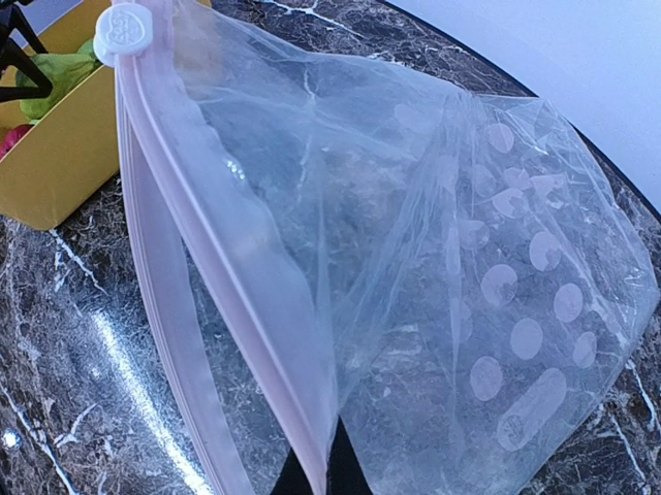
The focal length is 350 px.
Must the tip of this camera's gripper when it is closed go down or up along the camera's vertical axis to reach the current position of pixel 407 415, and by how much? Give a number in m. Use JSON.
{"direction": "down", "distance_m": 0.064}

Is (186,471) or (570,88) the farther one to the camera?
(570,88)

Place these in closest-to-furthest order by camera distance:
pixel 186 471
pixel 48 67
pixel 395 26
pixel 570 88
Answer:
pixel 186 471 → pixel 48 67 → pixel 570 88 → pixel 395 26

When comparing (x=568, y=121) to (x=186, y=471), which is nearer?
(x=186, y=471)

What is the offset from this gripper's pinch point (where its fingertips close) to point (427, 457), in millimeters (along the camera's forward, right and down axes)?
(115, 73, 93)

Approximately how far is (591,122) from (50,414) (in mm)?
622

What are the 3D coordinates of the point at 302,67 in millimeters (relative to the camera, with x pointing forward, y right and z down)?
(346, -20, -194)

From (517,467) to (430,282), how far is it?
0.525 feet

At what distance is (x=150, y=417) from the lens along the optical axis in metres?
0.232

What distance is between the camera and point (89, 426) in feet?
0.753

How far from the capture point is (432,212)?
0.896 ft

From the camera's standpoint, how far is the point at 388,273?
0.848 ft

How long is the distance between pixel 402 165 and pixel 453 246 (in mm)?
82

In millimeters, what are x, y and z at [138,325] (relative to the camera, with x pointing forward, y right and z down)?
(260, -149, 64)

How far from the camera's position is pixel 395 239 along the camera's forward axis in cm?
26.7

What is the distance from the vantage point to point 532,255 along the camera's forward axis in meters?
0.255

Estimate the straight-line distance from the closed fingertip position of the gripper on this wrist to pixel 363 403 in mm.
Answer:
148

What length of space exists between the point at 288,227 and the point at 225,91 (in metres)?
0.169

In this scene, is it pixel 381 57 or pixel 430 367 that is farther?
pixel 381 57

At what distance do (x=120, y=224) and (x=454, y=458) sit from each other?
34.3 centimetres

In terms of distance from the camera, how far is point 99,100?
233mm

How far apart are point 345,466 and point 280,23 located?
18.61 inches

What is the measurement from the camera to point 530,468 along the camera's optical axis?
7.65 inches

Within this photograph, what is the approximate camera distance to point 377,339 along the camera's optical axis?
0.243 meters

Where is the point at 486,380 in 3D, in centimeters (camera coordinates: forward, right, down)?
(22.4, 12.0, 9.5)

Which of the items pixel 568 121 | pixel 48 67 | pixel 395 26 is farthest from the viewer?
pixel 395 26

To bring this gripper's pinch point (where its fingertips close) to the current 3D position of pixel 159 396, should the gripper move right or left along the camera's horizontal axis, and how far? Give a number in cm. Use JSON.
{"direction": "left", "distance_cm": 12.5}
